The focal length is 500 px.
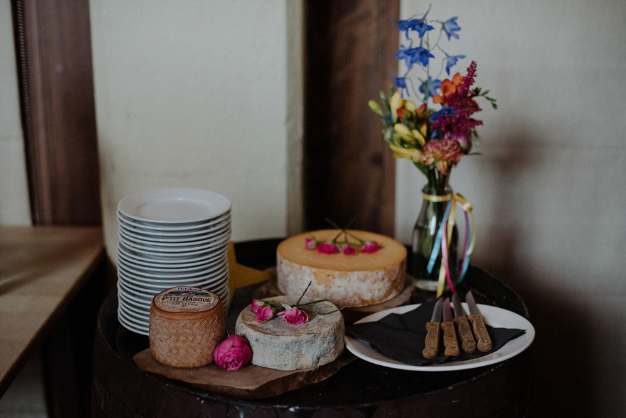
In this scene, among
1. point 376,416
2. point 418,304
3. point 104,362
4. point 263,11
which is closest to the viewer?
point 376,416

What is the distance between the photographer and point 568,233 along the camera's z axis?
67.6 inches

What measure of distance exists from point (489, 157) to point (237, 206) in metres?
0.87

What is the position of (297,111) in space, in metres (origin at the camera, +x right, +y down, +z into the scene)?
(-0.05, -0.32, 1.67)

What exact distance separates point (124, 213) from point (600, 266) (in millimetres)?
1545

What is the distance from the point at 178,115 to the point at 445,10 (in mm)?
923

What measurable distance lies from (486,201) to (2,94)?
1.69 metres

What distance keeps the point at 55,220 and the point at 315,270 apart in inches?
49.5

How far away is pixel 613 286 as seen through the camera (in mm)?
1724

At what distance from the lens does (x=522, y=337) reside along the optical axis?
96 cm

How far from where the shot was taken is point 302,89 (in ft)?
5.47

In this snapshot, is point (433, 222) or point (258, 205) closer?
point (433, 222)

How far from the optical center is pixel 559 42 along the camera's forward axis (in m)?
1.60

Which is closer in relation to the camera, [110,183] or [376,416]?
[376,416]

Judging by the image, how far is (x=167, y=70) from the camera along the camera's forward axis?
160cm

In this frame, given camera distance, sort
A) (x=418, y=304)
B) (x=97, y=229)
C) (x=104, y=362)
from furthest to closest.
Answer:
1. (x=97, y=229)
2. (x=418, y=304)
3. (x=104, y=362)

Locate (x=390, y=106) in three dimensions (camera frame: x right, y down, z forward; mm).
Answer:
(187, -248, 1219)

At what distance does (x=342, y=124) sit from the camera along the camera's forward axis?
1.91m

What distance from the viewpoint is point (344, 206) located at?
198 cm

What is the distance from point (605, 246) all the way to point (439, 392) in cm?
121

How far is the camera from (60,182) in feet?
6.10

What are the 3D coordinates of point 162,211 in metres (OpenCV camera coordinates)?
(-0.33, 0.01, 1.09)
